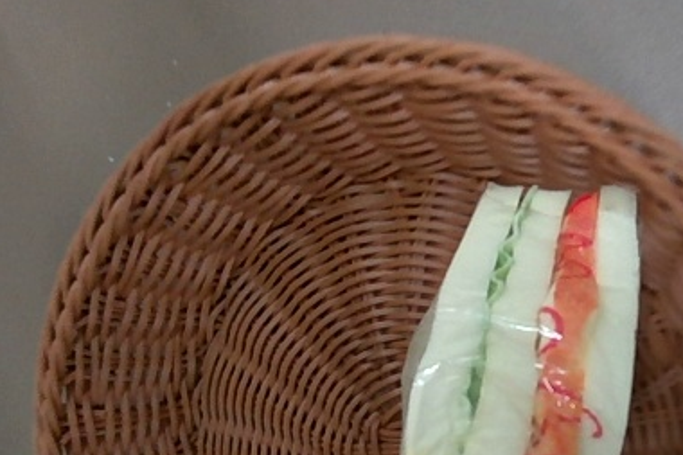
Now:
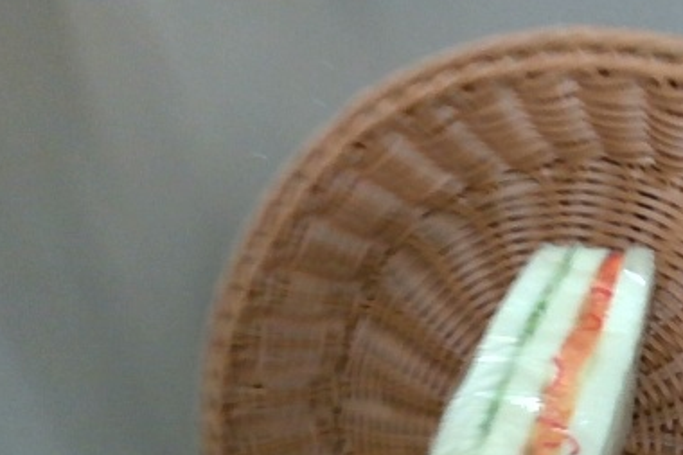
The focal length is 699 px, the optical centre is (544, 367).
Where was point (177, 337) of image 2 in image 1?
[35, 347]
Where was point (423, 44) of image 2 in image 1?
[272, 41]
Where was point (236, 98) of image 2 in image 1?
[82, 95]
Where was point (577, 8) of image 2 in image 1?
[429, 5]
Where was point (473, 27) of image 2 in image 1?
[323, 25]
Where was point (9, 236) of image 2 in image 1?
out of view
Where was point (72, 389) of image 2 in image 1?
out of view
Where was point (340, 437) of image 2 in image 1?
out of view
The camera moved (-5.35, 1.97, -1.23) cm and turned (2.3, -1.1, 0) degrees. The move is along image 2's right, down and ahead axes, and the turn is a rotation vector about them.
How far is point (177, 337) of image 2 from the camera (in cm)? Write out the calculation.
Same point in image 1: (35, 347)
Lens distortion: small
Corrected for the turn = (35, 347) rotated by (-2.3, 1.1, 0) degrees = (55, 375)
Disparity in x = 55 - 177 = -122 px
Pixels from centre = 55 - 544 = -489 px
Depth = (focal length × move right - pixels from centre × move ahead) / disparity = (699 × (-5.35) - (-489) × (-1.23)) / (-122) = (-3739.65 - 601.47) / (-122) = -4341.12 / (-122) = 35.6 cm
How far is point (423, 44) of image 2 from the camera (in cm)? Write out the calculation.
Same point in image 1: (272, 41)
Lens distortion: small
Corrected for the turn = (272, 41) rotated by (-2.3, 1.1, 0) degrees = (292, 77)
Disparity in x = 292 - 423 = -131 px
Pixels from centre = 292 - 544 = -252 px
Depth = (focal length × move right - pixels from centre × move ahead) / disparity = (699 × (-5.35) - (-252) × (-1.23)) / (-131) = (-3739.65 - 309.96) / (-131) = -4049.61 / (-131) = 30.9 cm
